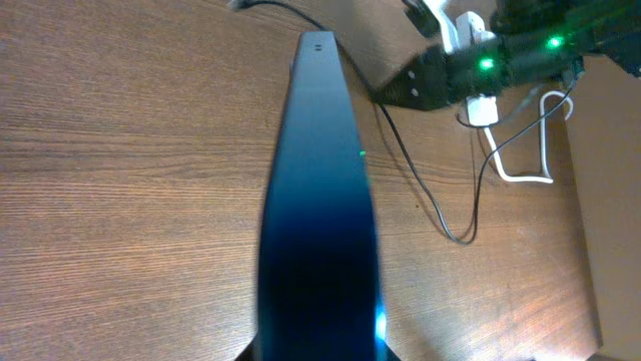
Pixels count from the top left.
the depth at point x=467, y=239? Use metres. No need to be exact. 0.51 m
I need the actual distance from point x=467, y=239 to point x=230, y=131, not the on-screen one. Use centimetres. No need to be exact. 40 cm
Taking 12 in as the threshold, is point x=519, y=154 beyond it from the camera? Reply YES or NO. YES
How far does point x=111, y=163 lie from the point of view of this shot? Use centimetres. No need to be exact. 25 cm
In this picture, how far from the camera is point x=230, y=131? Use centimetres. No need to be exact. 31 cm
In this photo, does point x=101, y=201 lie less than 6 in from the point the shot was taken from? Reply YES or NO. NO
